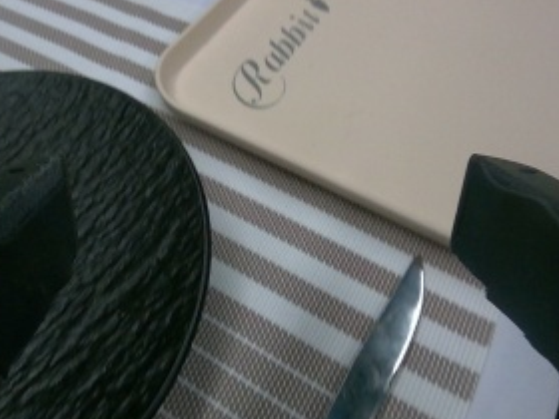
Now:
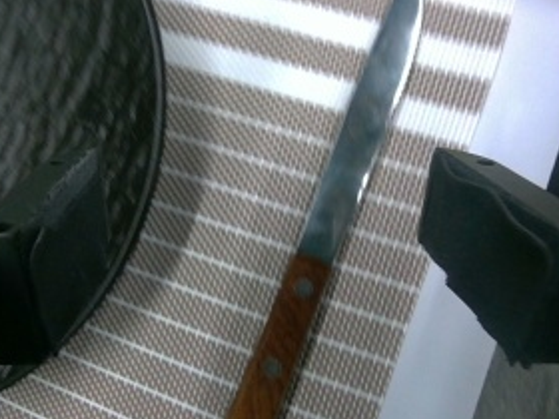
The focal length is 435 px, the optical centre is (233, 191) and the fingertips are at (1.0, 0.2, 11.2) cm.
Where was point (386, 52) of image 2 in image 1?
[390, 324]
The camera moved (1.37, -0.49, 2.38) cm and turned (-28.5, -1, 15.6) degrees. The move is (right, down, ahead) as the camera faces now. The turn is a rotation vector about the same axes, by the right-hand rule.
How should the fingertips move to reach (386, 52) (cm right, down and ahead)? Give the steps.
Match in image 1: (390, 324)
Lens distortion: small
Corrected for the turn = (390, 324) rotated by (28.5, 1, -15.6) degrees = (399, 56)
Shift in x = 399 - 386 = 13 px
Pixels from centre = 399 - 233 = 166 px
Depth = (focal length * move right - pixels from centre * move ahead) / shift = (435 * 1.37 - 166 * 2.38) / 13 = (595.95 - 395.08) / 13 = 200.87 / 13 = 15.5 cm
Right of the camera = (x - centre x) * depth / focal length = (386 - 233) * 15.5 / 435 = 5.5 cm
Down from the camera = (y - centre y) * depth / focal length = (52 - 191) * 15.5 / 435 = -5.0 cm
From the fingertips = (right, down, depth) - fingertips = (5.5, -5.0, 15.5) - (1.0, 0.2, 11.2) = (4.5, -5.2, 4.3) cm
Between the fingers? no
